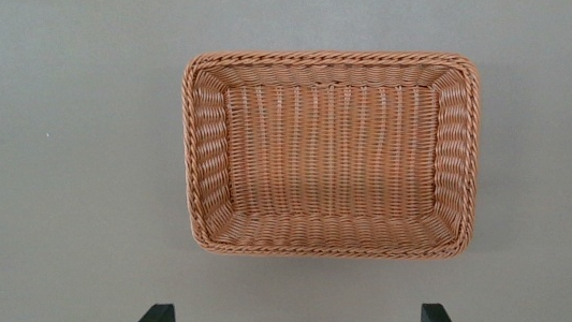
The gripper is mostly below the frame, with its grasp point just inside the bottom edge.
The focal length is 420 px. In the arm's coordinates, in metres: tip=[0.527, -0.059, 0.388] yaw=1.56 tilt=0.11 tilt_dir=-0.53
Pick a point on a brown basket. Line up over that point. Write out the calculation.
Brown basket: pixel (337, 154)
Going straight down, the gripper lands at: (334, 148)
Error right in the picture ≈ 0.004 m
Error up in the picture ≈ -0.008 m
Picture right, in the arm's axes = (cos(yaw), sin(yaw)) = (cos(1.56), sin(1.56)) = (0.011, 1.000)
Picture up, in the arm's axes = (-sin(yaw), cos(yaw)) = (-1.000, 0.011)
Move = error right × picture right + error up × picture up = 0.004 × (0.011, 1.000) + (-0.008) × (-1.000, 0.011) = (0.008, 0.004) m
Target = tip + move = (0.527, -0.059) + (0.008, 0.004) = (0.535, -0.055) m
Length of the move = √(0.008² + 0.004²) = 0.009 m
Lined up before the move (within 0.02 m)? 0.009 < 0.02, so yes
